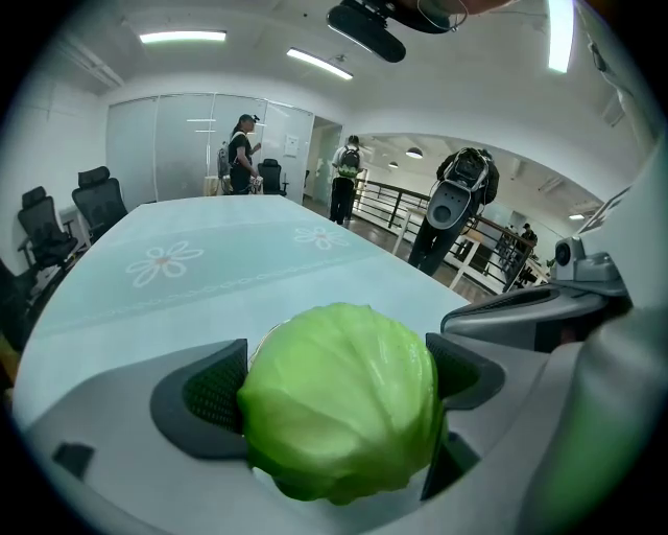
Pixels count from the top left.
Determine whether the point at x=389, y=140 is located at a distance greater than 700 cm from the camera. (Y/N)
N
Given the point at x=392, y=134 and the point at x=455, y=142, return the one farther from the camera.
point at x=392, y=134
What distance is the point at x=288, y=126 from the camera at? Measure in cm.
271
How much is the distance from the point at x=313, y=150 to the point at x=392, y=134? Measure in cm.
253
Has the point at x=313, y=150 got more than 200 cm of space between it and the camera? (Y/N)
Y
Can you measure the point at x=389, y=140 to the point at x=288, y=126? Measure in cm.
242
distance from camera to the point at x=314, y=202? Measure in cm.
464
